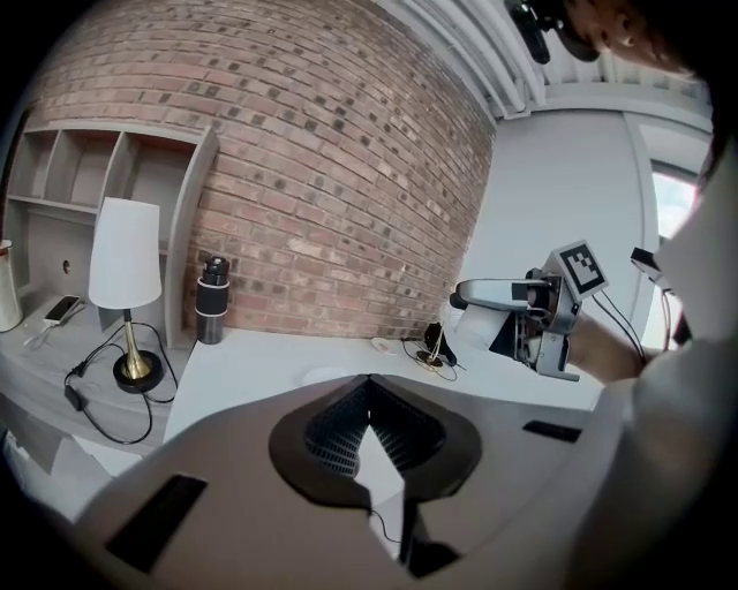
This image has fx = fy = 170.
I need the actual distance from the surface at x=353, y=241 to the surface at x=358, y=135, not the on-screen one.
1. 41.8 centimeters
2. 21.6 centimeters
1.
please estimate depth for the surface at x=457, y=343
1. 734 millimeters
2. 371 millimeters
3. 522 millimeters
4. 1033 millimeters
4.
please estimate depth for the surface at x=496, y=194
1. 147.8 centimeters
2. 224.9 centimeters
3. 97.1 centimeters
3.
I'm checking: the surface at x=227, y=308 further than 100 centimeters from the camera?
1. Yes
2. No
2.
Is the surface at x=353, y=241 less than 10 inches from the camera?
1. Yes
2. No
2.
